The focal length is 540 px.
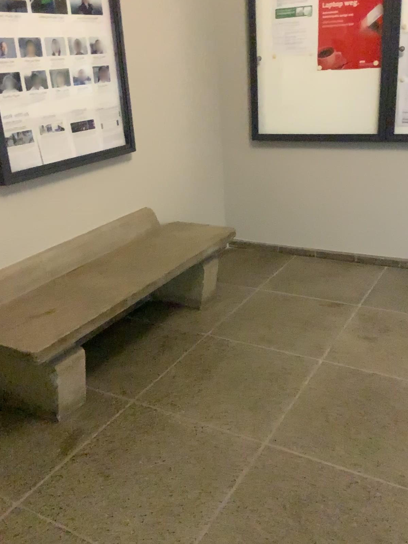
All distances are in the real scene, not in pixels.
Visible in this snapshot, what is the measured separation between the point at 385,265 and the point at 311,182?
0.80 metres

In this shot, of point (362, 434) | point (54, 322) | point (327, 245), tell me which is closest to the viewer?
point (362, 434)

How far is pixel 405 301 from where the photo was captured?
3.28 metres

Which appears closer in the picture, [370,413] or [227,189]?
[370,413]

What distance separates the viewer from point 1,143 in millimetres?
2443

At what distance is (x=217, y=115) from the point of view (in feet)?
13.5

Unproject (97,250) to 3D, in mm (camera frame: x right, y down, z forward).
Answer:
(-601, -120, 3060)

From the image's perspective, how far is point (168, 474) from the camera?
208 centimetres

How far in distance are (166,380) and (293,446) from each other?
30.3 inches

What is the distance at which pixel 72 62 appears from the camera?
2766 mm

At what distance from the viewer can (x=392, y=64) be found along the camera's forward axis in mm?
3296

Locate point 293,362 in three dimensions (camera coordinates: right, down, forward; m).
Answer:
(0.46, 0.46, 2.74)

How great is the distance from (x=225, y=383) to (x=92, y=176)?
53.3 inches

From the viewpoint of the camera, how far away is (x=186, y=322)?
323 centimetres

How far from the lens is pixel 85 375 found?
9.03 feet

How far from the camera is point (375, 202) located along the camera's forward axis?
373 cm

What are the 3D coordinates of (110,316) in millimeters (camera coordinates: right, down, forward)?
(-429, 206, 2487)

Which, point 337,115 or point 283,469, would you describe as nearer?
point 283,469

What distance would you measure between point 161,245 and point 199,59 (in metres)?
1.50

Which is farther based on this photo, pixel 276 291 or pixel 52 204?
pixel 276 291

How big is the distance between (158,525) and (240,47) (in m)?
3.20

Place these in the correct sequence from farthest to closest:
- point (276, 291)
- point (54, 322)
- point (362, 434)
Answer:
point (276, 291) > point (54, 322) > point (362, 434)

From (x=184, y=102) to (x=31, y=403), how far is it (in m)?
2.25
